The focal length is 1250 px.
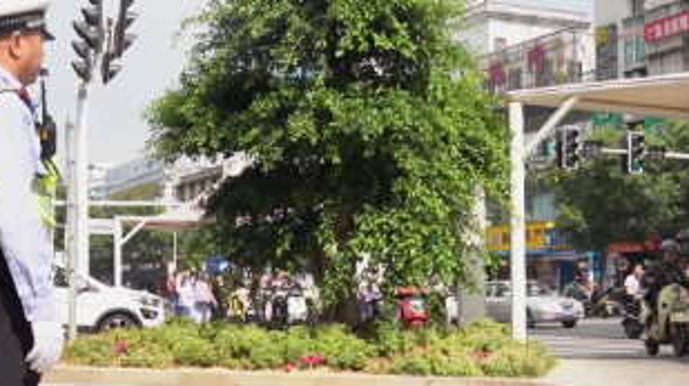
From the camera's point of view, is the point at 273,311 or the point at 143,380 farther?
the point at 273,311

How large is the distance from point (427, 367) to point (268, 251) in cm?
275

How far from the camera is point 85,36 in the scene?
1734 centimetres

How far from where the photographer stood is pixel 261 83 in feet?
46.8

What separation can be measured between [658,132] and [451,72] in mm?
37789

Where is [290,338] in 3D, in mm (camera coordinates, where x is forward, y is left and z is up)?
(13918, 599, -1621)

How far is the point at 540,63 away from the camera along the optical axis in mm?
66508

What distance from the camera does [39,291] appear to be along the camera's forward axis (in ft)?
12.2

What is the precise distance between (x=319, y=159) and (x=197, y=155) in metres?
1.61

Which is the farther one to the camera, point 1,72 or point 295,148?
point 295,148

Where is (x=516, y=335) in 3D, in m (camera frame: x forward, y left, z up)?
(14.67, -2.01, -1.67)

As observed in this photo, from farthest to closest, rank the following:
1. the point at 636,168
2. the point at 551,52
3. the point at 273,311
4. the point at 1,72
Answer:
the point at 551,52 > the point at 636,168 > the point at 273,311 > the point at 1,72

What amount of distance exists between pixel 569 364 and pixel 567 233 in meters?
36.8

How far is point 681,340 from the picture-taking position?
16.4 meters

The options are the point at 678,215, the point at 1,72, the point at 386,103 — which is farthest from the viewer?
the point at 678,215

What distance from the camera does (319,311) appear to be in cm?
1485

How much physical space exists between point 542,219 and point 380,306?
164ft

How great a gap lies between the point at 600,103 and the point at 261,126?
4862 millimetres

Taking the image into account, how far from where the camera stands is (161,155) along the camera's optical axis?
14.9 meters

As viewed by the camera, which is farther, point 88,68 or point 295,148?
point 88,68

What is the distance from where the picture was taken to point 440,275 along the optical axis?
1392 cm

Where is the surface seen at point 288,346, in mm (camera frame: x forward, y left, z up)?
(13701, 614, -1695)

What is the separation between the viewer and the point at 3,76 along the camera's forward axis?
4.06 meters
